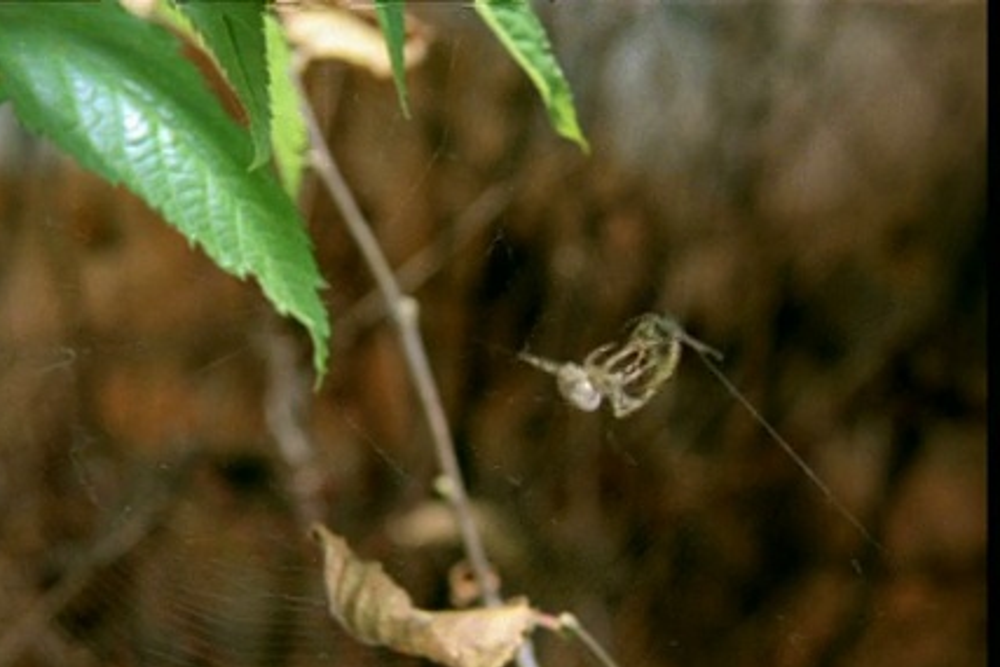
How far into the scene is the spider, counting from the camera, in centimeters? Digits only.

20.1

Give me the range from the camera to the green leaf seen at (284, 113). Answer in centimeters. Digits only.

19.2

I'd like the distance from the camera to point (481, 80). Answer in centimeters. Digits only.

21.2

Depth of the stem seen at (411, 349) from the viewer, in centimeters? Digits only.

22.6

